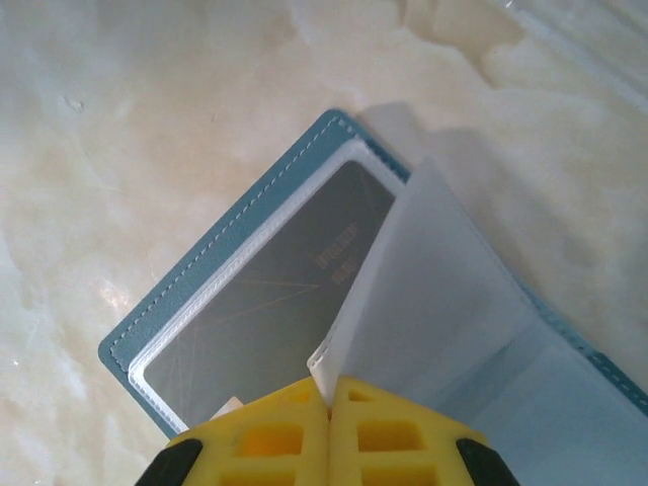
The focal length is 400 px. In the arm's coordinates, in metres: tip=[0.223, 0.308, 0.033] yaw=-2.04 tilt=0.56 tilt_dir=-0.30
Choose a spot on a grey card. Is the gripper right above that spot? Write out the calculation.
Grey card: pixel (264, 304)
Spot straight below the gripper: (334, 375)
Offset right in the picture: about -0.019 m
Offset up in the picture: about 0.020 m
Picture right, in the arm's axes = (cos(yaw), sin(yaw)) = (cos(-2.04), sin(-2.04)) = (-0.452, -0.892)
Picture up, in the arm's axes = (-sin(yaw), cos(yaw)) = (0.892, -0.452)
Move = offset right * picture right + offset up * picture up = -0.019 * (-0.452, -0.892) + 0.020 * (0.892, -0.452) = (0.026, 0.008) m
Goal = tip + move = (0.223, 0.308) + (0.026, 0.008) = (0.249, 0.316) m
Distance to move = sqrt(0.026^2 + 0.008^2) = 0.027 m
Lined up (within 0.02 m)? 0.027 >= 0.02, so no
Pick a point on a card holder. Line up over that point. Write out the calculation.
Card holder: pixel (219, 248)
Spot straight below the gripper: (334, 375)
Offset right in the picture: about -0.034 m
Offset up in the picture: about 0.036 m
Picture right, in the arm's axes = (cos(yaw), sin(yaw)) = (cos(-2.04), sin(-2.04)) = (-0.452, -0.892)
Picture up, in the arm's axes = (-sin(yaw), cos(yaw)) = (0.892, -0.452)
Move = offset right * picture right + offset up * picture up = -0.034 * (-0.452, -0.892) + 0.036 * (0.892, -0.452) = (0.047, 0.014) m
Goal = tip + move = (0.223, 0.308) + (0.047, 0.014) = (0.270, 0.322) m
Distance to move = sqrt(0.047^2 + 0.014^2) = 0.049 m
Lined up before the move (within 0.02 m)? 0.049 >= 0.02, so no
